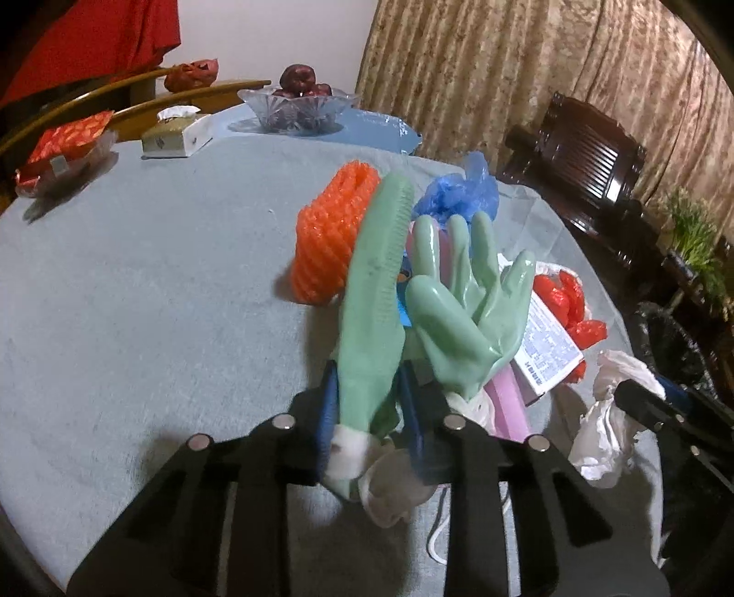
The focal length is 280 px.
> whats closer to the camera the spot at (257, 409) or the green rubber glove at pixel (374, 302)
green rubber glove at pixel (374, 302)
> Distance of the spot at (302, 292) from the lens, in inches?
6.9
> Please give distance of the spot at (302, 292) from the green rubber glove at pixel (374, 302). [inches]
3.2
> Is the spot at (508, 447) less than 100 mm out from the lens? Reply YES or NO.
YES
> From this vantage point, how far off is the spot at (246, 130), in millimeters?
486
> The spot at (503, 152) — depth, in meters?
1.660
